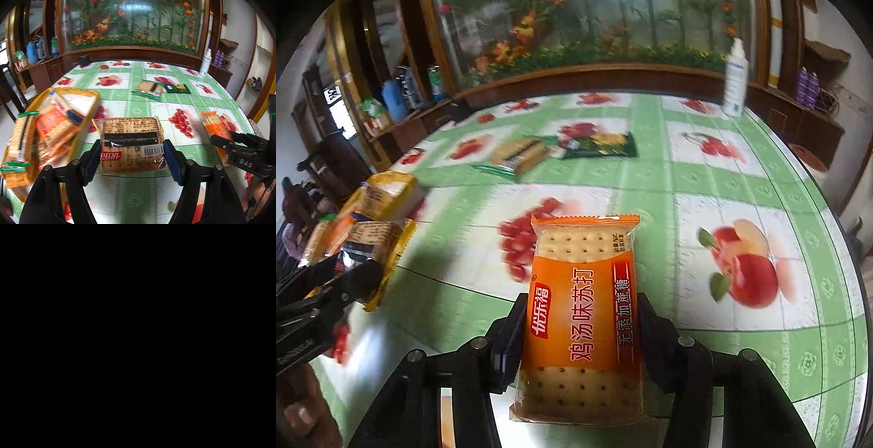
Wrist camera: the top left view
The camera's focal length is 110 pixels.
Prompt: Guess how far the yellow box at (82, 94) is from the lens. (Unit: cm) Roughly is fine. Spell it out.
Response: Twenty-five centimetres

Prompt: What's the depth of the dark green packet at (177, 89) in this frame (cm)? Roughly is fine. Spell it out.
Response: Thirty-three centimetres

Prompt: In the actual world, the green fruit-print tablecloth at (138, 110) is how far from the dark green packet at (177, 89) (cm)? Roughly is fine. Spell it out.
Response: Seventeen centimetres

